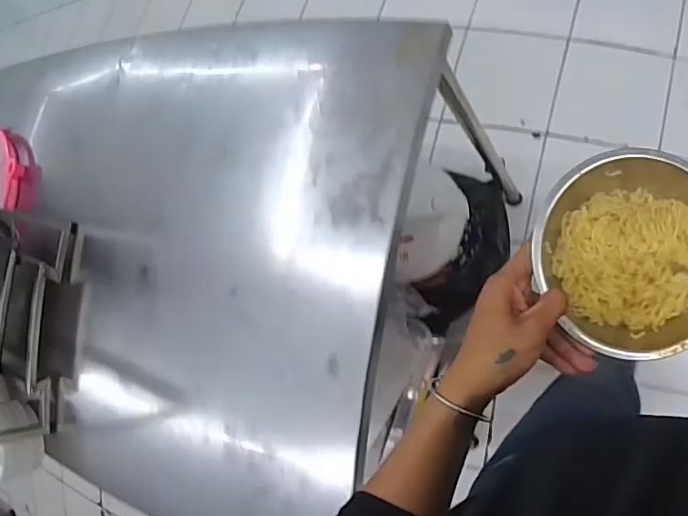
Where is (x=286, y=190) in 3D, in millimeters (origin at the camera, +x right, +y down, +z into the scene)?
(-73, -80, 679)

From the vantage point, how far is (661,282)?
0.418 m

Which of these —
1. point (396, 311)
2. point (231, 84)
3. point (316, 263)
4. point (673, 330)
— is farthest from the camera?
point (396, 311)

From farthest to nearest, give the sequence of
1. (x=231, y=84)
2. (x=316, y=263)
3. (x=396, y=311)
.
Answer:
(x=396, y=311) > (x=231, y=84) > (x=316, y=263)

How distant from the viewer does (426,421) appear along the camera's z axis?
1.287ft

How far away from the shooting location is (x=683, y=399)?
1.062 meters

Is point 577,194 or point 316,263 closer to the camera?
point 577,194

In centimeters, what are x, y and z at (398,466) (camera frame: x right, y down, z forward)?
(3.3, 14.9, 38.7)

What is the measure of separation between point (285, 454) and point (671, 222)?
0.491m

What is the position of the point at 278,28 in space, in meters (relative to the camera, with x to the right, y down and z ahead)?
(-0.119, -0.312, 0.742)

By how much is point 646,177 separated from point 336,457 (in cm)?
44.7

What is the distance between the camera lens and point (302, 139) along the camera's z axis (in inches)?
26.71

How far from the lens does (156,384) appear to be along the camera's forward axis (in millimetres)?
781

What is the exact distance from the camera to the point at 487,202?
122.3 cm

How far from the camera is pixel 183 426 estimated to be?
73.2cm

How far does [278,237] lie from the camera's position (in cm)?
67.4

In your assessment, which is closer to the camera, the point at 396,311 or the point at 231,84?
the point at 231,84

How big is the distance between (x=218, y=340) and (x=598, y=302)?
468 millimetres

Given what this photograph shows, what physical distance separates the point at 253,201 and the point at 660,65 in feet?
3.887

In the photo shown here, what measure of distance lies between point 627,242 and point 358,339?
30.8cm

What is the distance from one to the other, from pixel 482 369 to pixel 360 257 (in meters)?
0.263

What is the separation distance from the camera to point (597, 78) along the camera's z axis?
4.395 feet
